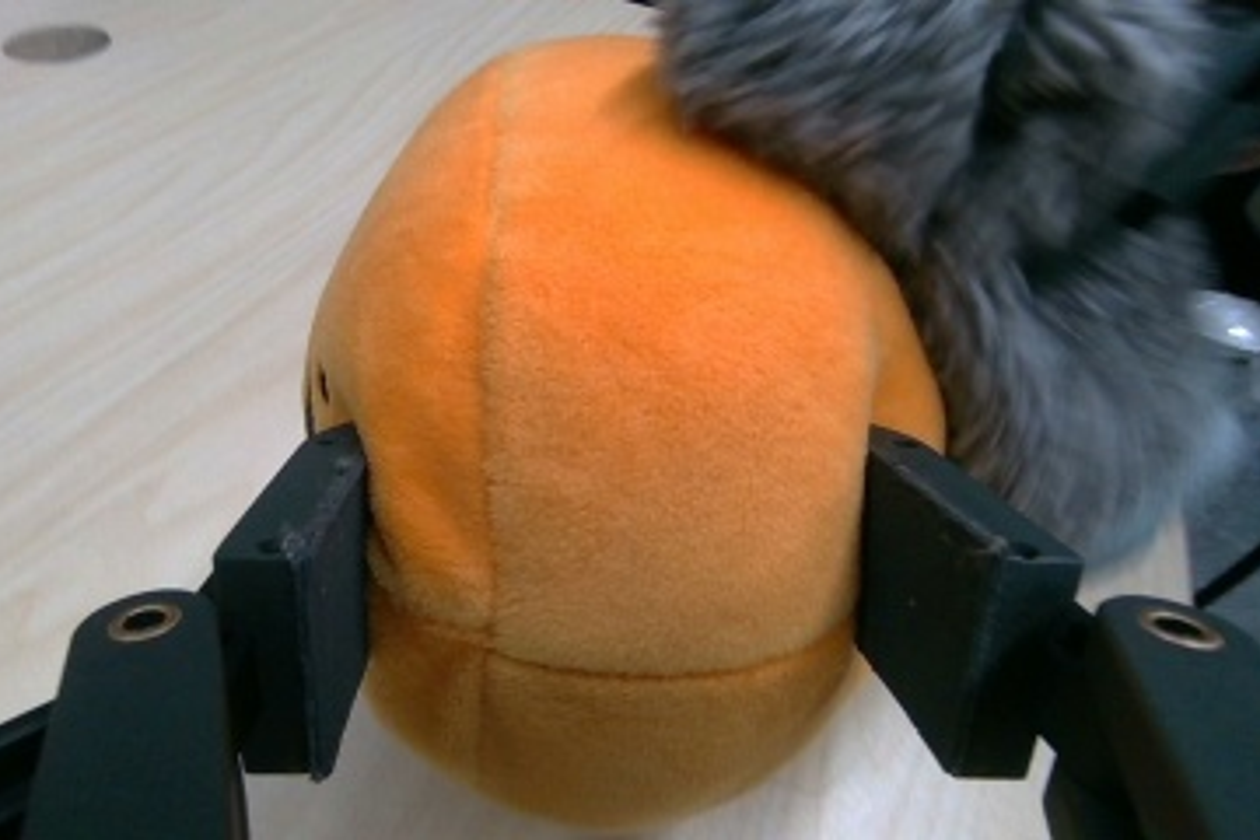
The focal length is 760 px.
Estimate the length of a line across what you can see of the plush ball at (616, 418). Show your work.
Real span ≈ 7.8 cm
Endpoints: (442, 769), (745, 162)
Apparent span = √((745 − 442)² + (769 − 162)²) = 678 px
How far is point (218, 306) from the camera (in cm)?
25.7
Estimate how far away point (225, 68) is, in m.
0.38
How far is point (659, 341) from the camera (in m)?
0.08
